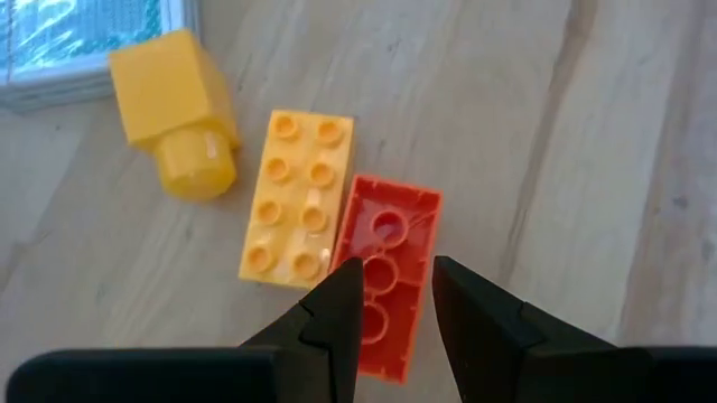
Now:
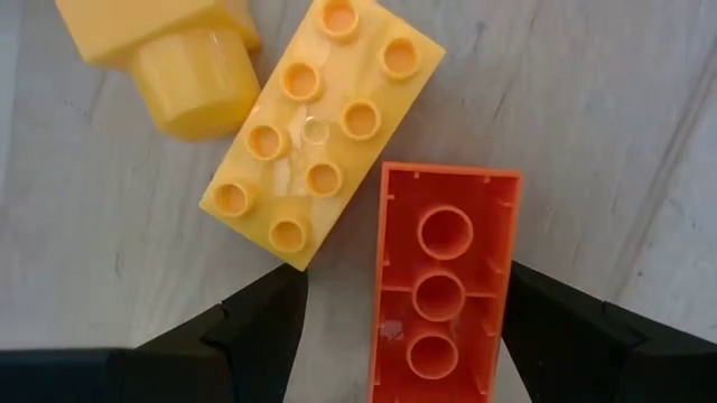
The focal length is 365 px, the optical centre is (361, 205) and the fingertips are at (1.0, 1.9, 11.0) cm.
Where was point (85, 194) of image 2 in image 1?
[94, 238]
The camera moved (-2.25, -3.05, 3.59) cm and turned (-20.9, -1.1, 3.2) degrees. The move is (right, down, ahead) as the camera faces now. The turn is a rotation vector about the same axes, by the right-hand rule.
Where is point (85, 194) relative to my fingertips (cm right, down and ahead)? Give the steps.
Same point in image 1: (94, 238)
Lens distortion: small
With the camera's turn undone = (94, 238) rotated by (20.9, 1.1, -3.2) degrees = (96, 118)
Shift in y = 118 - 194 = -76 px
Pixels from centre = 118 - 205 = -87 px
Depth = (focal length * move down - pixels from centre * move ahead) / shift = (365 * (-3.05) - (-87) * 3.59) / (-76) = (-1113.25 - (-312.33)) / (-76) = -800.92 / (-76) = 10.5 cm
Right of the camera ~ -8.1 cm
Down from the camera ~ -0.3 cm
From the fingertips = (right, down, depth) - fingertips = (-8.1, -0.3, 10.5) - (1.0, 1.9, 11.0) = (-9.1, -2.2, -0.5) cm
Between the fingers? no
